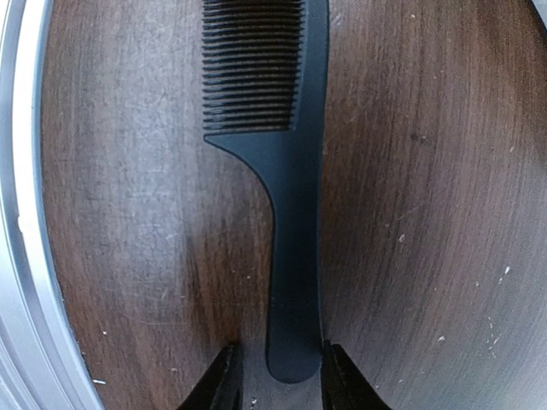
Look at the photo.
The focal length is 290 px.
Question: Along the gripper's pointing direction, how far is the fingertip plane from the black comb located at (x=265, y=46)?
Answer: 19 millimeters.

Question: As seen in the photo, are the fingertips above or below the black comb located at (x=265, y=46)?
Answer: Below.

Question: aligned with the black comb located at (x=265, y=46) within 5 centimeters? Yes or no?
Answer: No.

